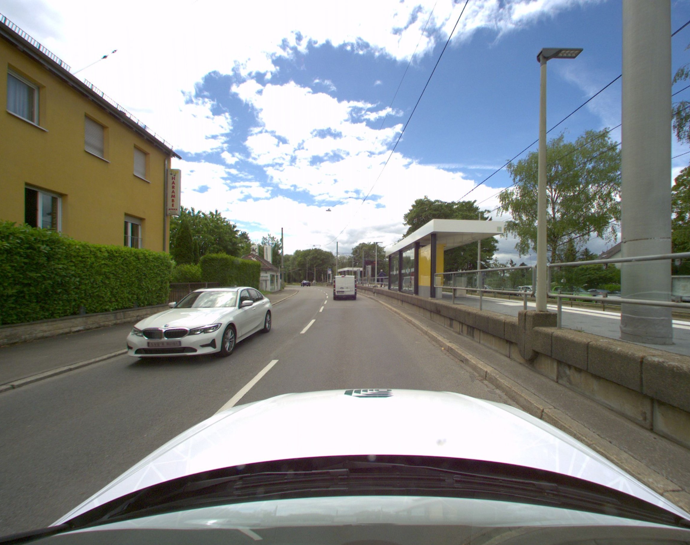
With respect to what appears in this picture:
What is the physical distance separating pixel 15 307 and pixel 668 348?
11442mm

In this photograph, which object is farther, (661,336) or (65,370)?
(65,370)

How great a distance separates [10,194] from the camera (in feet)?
30.5

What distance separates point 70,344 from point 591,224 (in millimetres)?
29707

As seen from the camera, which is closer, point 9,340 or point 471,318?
point 471,318

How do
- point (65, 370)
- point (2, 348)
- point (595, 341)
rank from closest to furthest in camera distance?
point (595, 341) → point (65, 370) → point (2, 348)

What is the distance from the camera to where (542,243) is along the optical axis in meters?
4.19

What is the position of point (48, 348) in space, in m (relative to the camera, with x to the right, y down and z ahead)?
(-6.41, 1.64, 6.69)

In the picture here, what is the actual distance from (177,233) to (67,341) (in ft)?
45.4

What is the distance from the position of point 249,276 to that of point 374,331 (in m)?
15.7

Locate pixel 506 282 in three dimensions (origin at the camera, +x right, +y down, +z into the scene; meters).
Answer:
(17.66, 1.10, 30.36)

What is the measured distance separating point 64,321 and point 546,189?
11.3m

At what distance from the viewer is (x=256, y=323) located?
26.4ft

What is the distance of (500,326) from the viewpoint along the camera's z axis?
4.92m

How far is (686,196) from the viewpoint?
1147 cm

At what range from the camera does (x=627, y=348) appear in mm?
2632

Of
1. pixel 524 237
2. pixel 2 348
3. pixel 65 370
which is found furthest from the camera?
pixel 524 237

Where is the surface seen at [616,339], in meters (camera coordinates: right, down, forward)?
(3.06, 0.74, 3.02)

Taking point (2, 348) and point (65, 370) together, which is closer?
point (65, 370)

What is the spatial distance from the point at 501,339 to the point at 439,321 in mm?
3741

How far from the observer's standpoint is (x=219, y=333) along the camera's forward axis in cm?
627

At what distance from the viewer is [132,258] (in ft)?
34.0

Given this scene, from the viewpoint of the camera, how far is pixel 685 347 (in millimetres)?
2461
